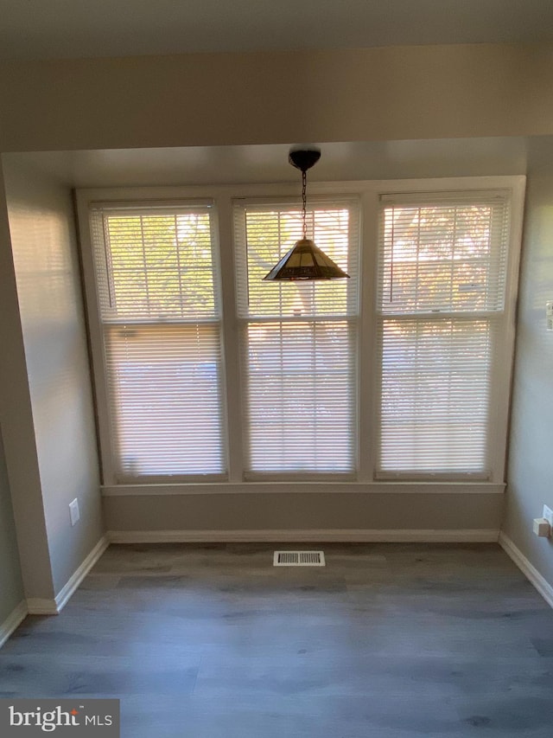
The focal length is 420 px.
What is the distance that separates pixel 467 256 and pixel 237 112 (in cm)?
151

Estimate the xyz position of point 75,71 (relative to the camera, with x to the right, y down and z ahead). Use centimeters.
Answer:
(-81, -120, 170)

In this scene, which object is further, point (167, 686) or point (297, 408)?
point (297, 408)

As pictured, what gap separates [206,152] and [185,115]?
0.52 ft

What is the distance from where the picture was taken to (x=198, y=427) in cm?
268

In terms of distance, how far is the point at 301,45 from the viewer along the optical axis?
1.63 meters

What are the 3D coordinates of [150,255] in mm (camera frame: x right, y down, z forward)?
(-747, -673, 2510)

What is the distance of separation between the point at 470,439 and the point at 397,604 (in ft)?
3.51

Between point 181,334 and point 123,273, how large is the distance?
1.61 ft

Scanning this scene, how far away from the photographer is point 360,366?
8.39 feet

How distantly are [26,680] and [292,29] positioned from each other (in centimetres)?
276

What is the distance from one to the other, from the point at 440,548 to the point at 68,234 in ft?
9.52

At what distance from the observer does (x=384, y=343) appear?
255 centimetres

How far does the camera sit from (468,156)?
197 centimetres

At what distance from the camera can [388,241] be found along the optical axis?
246cm

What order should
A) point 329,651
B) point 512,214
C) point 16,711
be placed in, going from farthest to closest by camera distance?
1. point 512,214
2. point 329,651
3. point 16,711

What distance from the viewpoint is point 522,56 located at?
64.9 inches

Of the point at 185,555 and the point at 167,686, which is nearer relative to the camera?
the point at 167,686

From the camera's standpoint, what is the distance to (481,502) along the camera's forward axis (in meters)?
2.66

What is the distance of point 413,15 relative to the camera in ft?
4.79

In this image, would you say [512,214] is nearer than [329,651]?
No

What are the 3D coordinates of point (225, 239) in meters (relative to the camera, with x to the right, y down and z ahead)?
(-0.29, -0.76, 2.46)

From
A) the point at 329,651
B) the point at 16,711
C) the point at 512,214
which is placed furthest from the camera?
the point at 512,214
